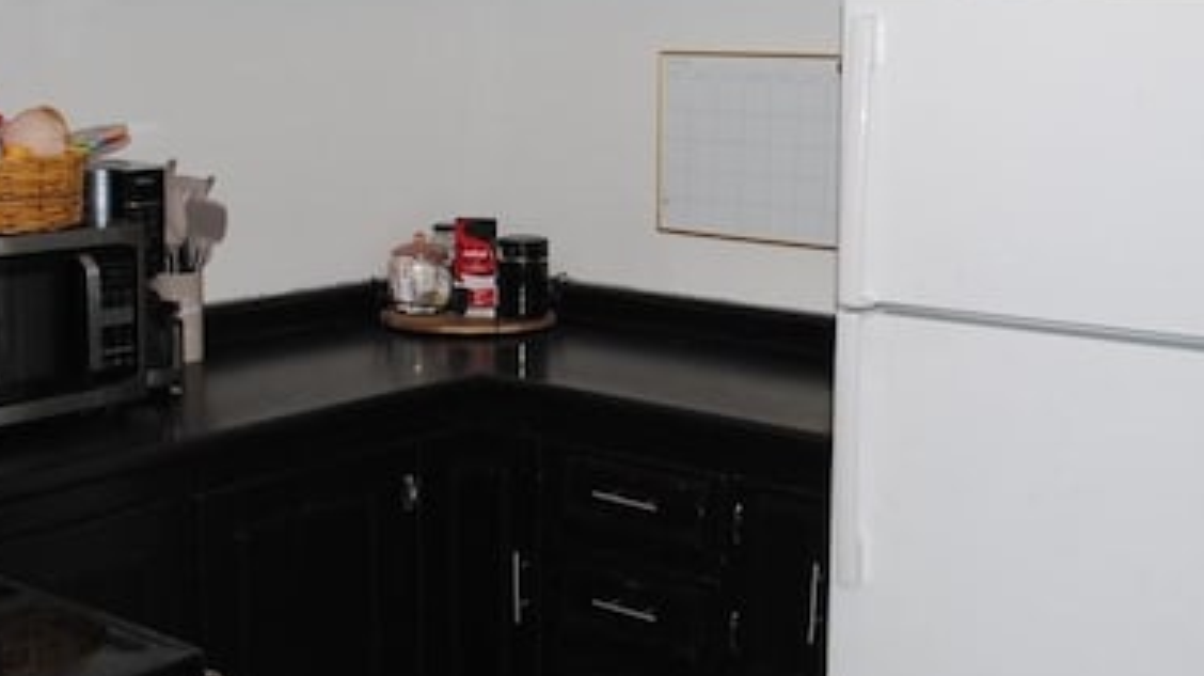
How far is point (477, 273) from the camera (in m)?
3.60
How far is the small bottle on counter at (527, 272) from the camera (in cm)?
359.8
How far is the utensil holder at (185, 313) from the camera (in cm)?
314.6
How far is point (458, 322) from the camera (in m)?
3.55
